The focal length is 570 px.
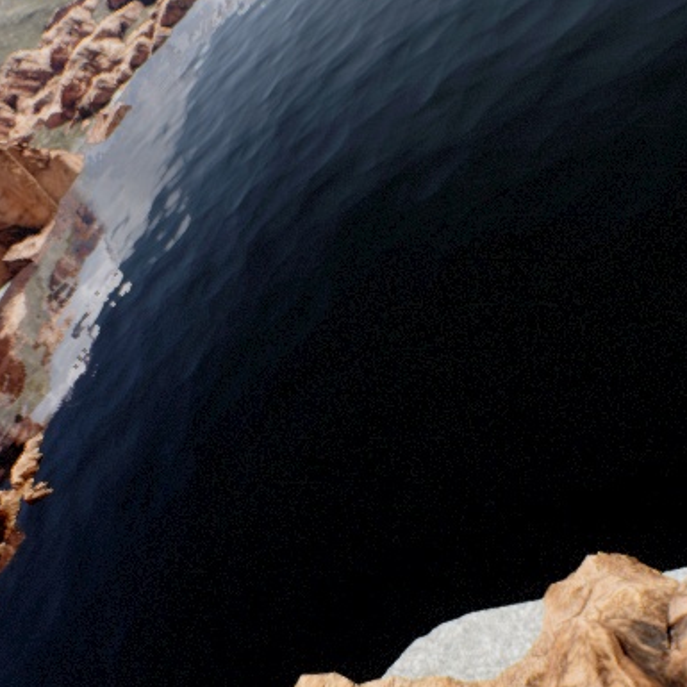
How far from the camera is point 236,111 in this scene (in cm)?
7234

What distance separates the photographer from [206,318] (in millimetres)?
47129

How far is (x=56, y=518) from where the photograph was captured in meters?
42.2

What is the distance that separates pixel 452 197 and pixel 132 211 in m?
49.8

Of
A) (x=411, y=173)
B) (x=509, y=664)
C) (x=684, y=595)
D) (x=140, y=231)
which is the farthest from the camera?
(x=140, y=231)

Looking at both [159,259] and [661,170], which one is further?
[159,259]

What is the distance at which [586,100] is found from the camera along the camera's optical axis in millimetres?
36829

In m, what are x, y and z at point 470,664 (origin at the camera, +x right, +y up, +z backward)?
(4.58, -11.86, -20.54)

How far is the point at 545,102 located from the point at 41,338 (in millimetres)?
58306

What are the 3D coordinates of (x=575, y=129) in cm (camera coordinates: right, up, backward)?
(1329, 1231, -3585)

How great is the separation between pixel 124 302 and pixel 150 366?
1427 centimetres

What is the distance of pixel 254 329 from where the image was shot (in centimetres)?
4224

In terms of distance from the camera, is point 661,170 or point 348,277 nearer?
point 661,170

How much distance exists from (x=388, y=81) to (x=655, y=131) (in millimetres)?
27275

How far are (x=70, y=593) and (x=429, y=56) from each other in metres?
50.9

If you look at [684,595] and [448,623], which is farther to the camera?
[448,623]

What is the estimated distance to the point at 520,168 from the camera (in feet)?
120

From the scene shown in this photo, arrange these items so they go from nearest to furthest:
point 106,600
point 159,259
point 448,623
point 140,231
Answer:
point 448,623, point 106,600, point 159,259, point 140,231

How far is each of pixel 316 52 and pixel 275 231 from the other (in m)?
30.0

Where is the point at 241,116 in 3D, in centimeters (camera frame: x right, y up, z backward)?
(-1258, 2686, -7010)

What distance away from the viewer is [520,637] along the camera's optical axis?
20.2 m

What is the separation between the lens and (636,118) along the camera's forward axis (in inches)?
1324

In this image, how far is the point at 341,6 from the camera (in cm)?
7188
